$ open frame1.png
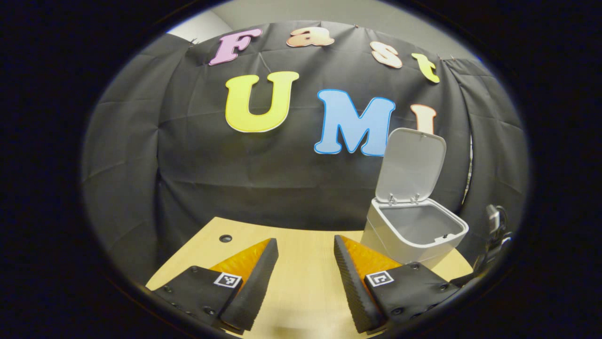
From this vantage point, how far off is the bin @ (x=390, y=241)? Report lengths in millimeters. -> 230 mm.
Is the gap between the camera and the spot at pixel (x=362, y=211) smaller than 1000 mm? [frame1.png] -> Yes.
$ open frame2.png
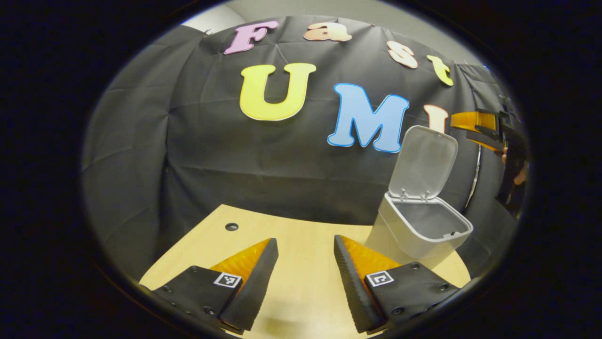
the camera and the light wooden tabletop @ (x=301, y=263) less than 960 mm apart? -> Yes.
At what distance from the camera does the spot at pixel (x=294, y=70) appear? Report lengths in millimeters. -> 541 mm.
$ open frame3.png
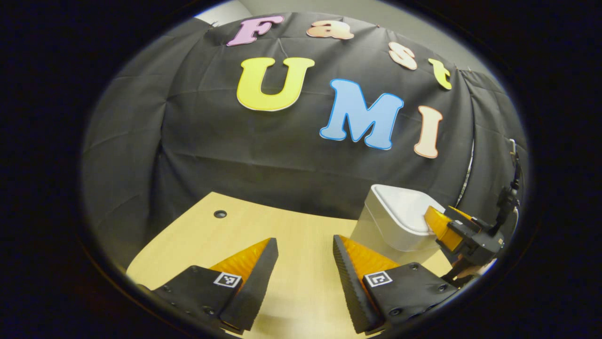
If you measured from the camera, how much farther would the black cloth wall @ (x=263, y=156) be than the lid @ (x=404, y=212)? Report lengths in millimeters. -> 416 mm.
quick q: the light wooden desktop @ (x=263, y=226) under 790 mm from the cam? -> Yes.
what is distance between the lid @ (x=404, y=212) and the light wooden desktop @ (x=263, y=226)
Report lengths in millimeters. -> 492 mm.
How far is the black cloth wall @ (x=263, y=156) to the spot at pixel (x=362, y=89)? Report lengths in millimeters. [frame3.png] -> 588 mm.
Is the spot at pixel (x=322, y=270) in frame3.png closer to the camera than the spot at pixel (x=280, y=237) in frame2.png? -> Yes.
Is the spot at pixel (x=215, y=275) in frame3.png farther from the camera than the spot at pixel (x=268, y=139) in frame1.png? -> No.
